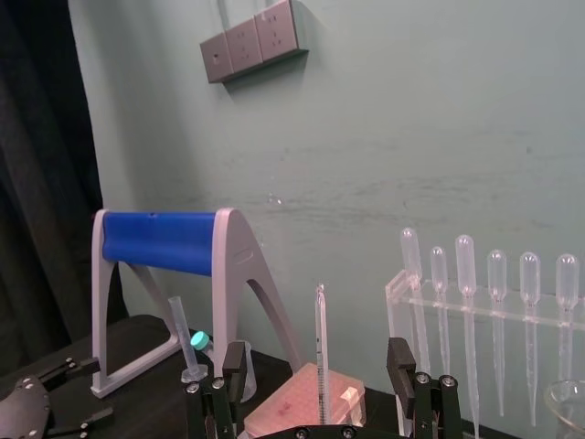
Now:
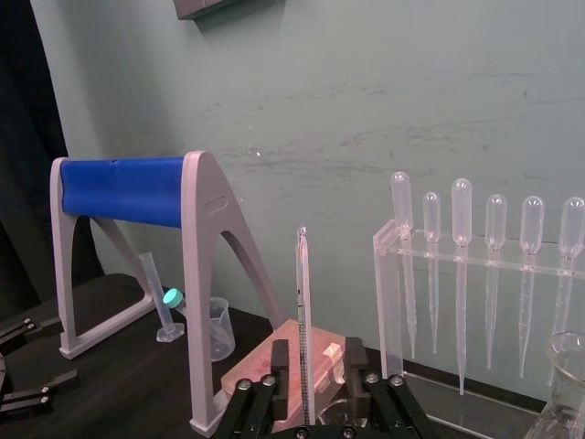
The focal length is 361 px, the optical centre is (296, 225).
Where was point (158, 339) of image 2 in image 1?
[183, 380]
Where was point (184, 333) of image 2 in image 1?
[207, 374]
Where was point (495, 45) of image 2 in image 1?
[497, 106]
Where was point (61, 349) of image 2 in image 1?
[92, 388]
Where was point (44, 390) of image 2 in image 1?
[83, 425]
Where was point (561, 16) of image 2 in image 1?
[555, 82]
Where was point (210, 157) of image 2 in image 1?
[239, 214]
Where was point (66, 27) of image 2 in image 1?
[108, 89]
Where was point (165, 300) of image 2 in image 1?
[193, 342]
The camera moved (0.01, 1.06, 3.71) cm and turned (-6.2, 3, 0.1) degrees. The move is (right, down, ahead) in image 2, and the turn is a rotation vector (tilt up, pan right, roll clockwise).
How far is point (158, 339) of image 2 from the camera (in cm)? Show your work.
Same point in image 1: (183, 380)
Lens distortion: small
Corrected for the turn = (183, 380) rotated by (6.2, -3, -0.1) degrees = (167, 338)
Parallax in x = 167 - 158 = 9 px, too small to triangulate
Estimated depth ~ 53.4 cm
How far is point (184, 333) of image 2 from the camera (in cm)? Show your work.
Same point in image 1: (207, 374)
Lens distortion: small
Corrected for the turn = (207, 374) rotated by (6.2, -3, -0.1) degrees = (191, 332)
Parallax in x = 191 - 184 = 7 px, too small to triangulate
Estimated depth ~ 54.5 cm
